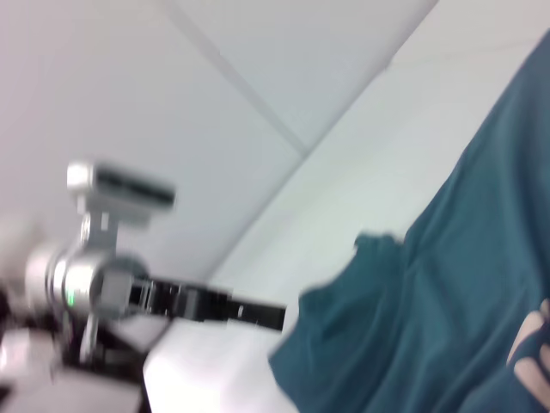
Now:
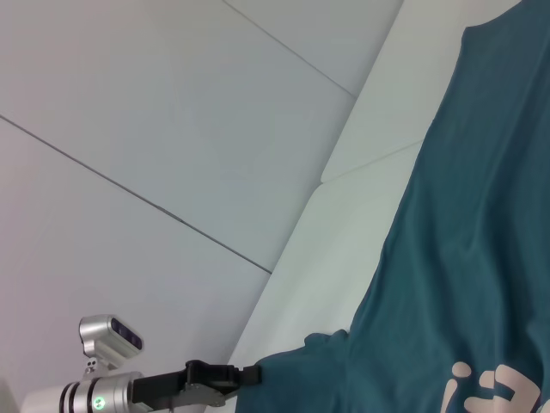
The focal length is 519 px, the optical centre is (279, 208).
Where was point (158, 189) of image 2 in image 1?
[207, 37]
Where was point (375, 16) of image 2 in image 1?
out of view
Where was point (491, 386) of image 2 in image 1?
out of view
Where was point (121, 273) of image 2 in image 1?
[152, 119]
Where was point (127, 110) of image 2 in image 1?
out of view
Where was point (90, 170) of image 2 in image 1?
out of view
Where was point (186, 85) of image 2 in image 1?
out of view
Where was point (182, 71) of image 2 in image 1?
out of view
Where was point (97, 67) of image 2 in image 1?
out of view
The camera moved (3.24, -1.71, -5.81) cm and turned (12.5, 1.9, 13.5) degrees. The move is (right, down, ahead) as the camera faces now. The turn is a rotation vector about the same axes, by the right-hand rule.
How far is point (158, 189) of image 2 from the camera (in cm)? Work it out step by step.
Match in image 1: (207, 37)
Lens distortion: small
Corrected for the turn = (207, 37) rotated by (-12.5, -1.9, -13.5) degrees = (169, 177)
Disparity in y = 177 - 189 = -12 px
Pixels from centre = 177 - 208 = -31 px
Depth = (focal length * move down - pixels from centre * move ahead) / disparity = (519 * (-1.71) - (-31) * (-5.81)) / (-12) = (-887.49 - 180.11) / (-12) = -1067.6 / (-12) = 89.0 cm
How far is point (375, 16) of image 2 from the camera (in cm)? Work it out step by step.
Match in image 1: out of view, so can't triangulate
Estimated depth: about 107.4 cm
